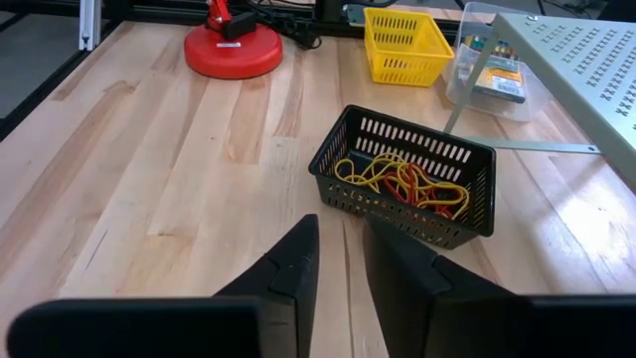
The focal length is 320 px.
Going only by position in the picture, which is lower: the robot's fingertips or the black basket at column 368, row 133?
The robot's fingertips
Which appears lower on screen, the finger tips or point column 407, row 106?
The finger tips
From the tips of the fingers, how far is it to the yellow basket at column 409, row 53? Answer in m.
0.403 metres
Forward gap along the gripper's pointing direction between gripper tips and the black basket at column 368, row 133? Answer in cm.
24.9 centimetres
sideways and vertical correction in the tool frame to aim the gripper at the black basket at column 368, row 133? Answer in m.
Right by 0.045 metres; down by 0.025 metres
